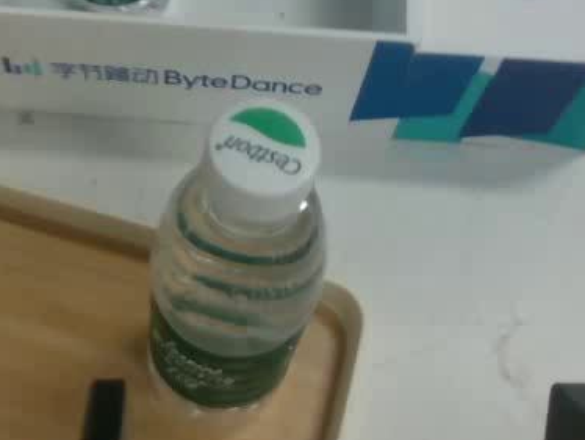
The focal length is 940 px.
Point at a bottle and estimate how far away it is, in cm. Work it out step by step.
Pixel: (235, 277)
Opposite edges: (152, 252), (326, 259)
Span in pixels = sqrt((326 - 152)^2 + (259 - 252)^2) = 174 px
Actual span ≈ 5.8 cm
Distance = focal length * actual span / span in pixels = 940 * 5.8 / 174 = 31.3 cm
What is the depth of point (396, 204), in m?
0.461
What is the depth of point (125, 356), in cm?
42.7
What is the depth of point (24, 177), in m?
0.466
